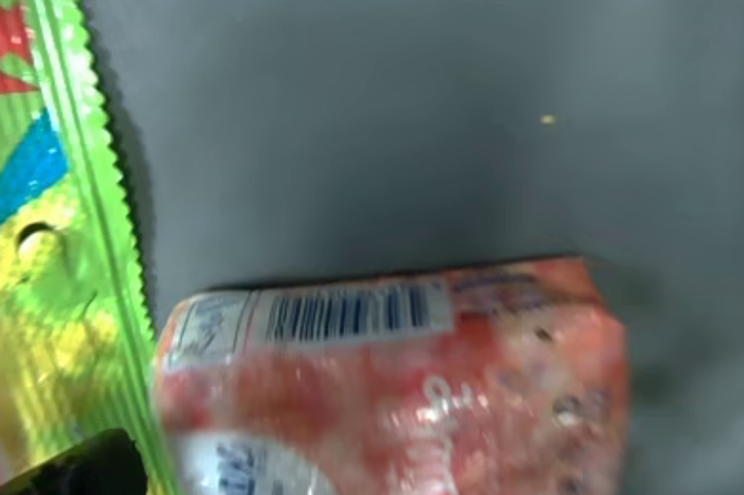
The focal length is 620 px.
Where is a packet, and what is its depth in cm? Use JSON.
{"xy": [391, 410], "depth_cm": 9.7}
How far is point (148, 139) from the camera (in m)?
0.097
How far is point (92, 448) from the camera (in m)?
0.082
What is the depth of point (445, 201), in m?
0.107
